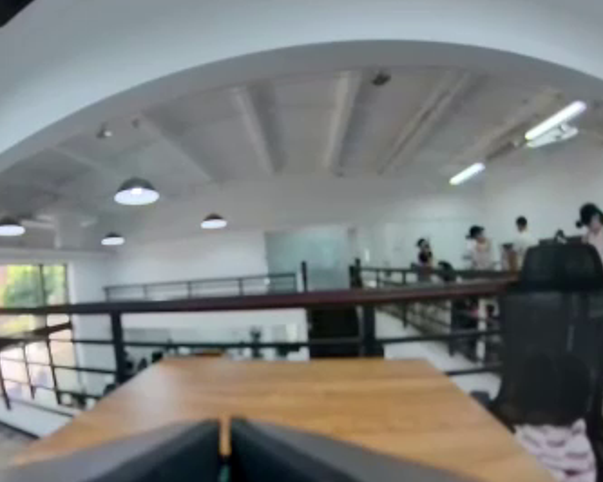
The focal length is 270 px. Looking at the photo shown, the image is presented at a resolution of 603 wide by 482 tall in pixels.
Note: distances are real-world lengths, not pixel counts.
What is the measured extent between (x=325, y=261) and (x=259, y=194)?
2.275 m

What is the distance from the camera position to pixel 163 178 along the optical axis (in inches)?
221.12

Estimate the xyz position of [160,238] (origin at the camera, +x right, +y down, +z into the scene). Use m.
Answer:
(-3.622, -0.156, 6.445)

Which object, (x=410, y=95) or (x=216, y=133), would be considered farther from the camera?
(x=216, y=133)

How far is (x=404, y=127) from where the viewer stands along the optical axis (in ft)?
16.348

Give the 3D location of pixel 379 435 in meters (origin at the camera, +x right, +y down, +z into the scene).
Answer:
(0.176, 0.376, 0.471)

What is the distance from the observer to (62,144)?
330.9 centimetres

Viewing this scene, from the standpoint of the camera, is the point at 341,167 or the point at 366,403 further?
the point at 341,167

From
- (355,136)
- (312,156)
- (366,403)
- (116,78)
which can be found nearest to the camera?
(366,403)

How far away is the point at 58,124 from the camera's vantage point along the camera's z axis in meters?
1.224

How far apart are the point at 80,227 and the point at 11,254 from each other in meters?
1.679

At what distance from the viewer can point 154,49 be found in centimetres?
123.9

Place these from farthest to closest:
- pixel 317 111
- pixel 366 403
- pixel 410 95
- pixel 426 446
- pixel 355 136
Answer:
pixel 355 136 > pixel 317 111 > pixel 410 95 > pixel 366 403 > pixel 426 446

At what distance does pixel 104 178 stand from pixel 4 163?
4.064 metres

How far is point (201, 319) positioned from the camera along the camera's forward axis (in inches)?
240.32

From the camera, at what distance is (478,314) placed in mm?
2539

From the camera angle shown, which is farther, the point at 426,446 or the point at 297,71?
the point at 297,71

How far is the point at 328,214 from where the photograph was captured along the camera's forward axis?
668.4cm

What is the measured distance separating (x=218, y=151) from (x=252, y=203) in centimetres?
177.2

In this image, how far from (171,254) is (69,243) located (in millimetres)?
2592

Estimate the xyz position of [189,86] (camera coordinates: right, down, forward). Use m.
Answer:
(-0.559, -0.867, 1.329)

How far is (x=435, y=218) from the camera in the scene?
6.514 metres

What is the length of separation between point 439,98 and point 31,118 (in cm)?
480.3
